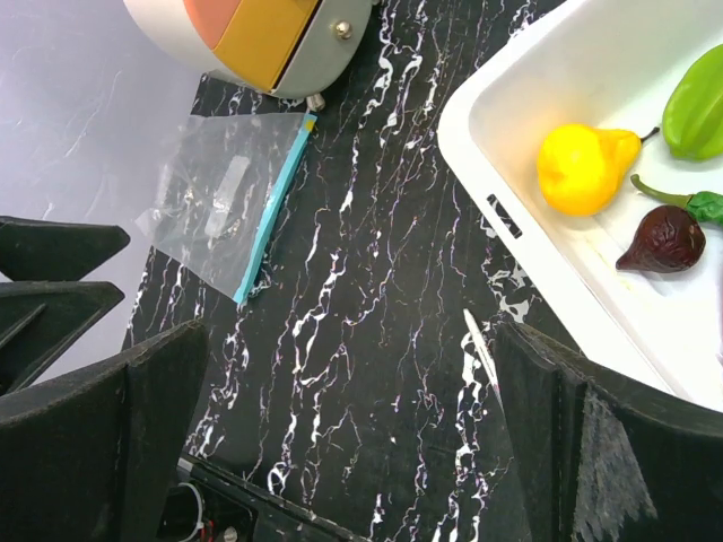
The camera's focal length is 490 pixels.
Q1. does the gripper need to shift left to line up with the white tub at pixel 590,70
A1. no

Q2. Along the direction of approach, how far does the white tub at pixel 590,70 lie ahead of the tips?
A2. Looks like 0.273 metres.

